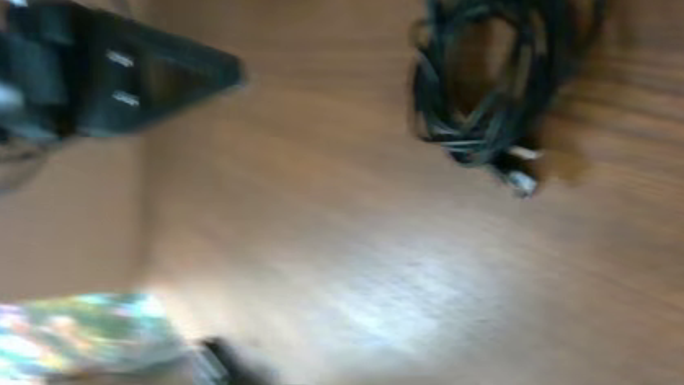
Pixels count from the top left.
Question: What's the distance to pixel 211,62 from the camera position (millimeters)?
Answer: 318 mm

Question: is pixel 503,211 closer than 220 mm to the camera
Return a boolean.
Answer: False

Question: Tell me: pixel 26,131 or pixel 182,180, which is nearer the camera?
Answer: Pixel 26,131

